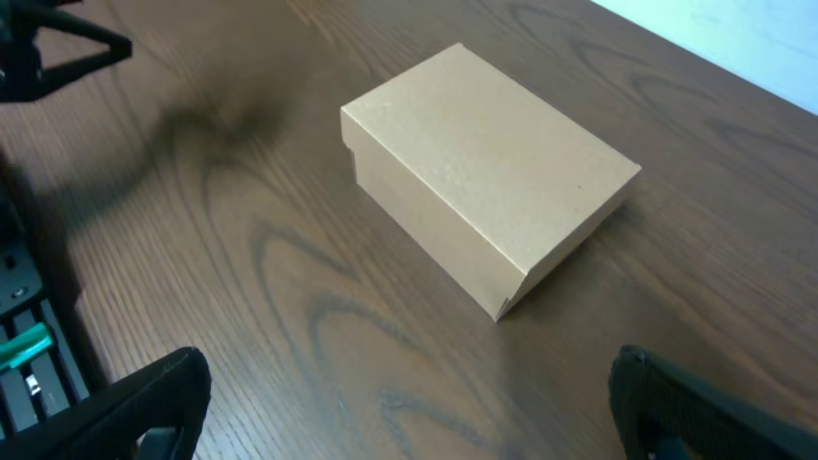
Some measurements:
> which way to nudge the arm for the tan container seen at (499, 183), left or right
right
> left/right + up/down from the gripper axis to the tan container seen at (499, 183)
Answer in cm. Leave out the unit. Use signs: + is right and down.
(6, 2)
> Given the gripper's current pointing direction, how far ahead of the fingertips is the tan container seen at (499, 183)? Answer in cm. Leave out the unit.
21
